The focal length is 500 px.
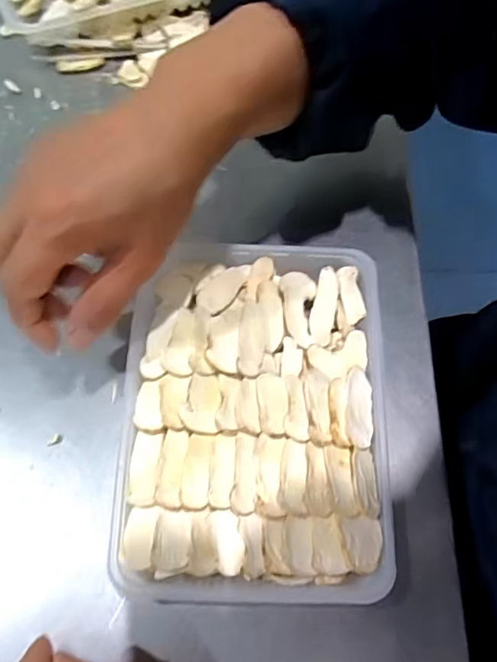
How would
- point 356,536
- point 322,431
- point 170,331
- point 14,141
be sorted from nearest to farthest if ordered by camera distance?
1. point 356,536
2. point 322,431
3. point 170,331
4. point 14,141

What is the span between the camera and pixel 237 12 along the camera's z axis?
308 mm

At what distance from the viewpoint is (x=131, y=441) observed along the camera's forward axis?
296mm

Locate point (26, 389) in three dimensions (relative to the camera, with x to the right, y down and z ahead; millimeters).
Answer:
(-148, 45, 338)

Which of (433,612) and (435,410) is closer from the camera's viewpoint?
(433,612)

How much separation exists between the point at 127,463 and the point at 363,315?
182mm

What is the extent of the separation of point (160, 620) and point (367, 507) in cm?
13.8

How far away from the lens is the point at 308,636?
259mm

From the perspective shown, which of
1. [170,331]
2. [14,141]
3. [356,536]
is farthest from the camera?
[14,141]

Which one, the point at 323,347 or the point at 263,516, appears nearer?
the point at 263,516

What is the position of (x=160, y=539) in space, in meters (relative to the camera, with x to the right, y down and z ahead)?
(-0.048, 0.118, 0.259)

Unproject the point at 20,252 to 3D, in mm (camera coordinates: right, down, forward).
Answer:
(-109, -32, 257)

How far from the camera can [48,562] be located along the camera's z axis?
278 mm

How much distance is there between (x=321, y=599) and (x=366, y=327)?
178mm

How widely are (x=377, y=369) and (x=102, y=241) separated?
7.20 inches

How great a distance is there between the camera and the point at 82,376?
1.119 feet

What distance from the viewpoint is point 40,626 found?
25.7 centimetres

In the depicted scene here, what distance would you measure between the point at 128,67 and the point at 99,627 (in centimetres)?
44.8

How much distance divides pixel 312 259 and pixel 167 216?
0.12 m

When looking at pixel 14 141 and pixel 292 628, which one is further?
pixel 14 141

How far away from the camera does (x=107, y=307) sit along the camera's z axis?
0.945ft

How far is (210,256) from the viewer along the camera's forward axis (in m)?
0.37

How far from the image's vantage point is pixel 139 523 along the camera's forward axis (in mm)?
264
